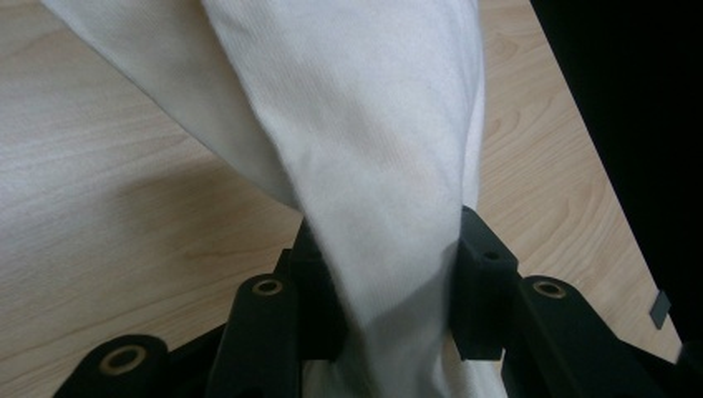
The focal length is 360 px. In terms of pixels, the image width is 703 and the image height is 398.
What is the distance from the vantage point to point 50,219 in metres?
0.153

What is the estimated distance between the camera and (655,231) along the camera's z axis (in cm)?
42.5

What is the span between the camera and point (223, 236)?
186 mm

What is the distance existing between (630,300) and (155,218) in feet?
1.422

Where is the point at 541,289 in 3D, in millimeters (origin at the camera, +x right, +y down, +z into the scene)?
(34, 16, 64)

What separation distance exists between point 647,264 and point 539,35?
29.1 cm

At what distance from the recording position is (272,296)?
6.7 cm

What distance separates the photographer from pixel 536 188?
323mm

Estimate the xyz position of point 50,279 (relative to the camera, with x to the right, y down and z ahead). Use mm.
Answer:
(-126, 33, 149)

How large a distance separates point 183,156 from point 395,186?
0.512 ft

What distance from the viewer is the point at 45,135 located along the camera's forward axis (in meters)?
0.158

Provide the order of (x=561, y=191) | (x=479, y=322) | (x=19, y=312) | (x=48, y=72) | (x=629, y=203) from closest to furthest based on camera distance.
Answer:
1. (x=479, y=322)
2. (x=19, y=312)
3. (x=48, y=72)
4. (x=561, y=191)
5. (x=629, y=203)

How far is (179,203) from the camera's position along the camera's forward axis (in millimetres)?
179

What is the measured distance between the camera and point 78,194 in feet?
0.524

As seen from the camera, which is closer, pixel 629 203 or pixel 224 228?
pixel 224 228

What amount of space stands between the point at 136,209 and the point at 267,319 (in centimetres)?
14.0

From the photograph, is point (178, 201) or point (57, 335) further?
point (178, 201)

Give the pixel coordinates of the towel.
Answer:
(365,166)
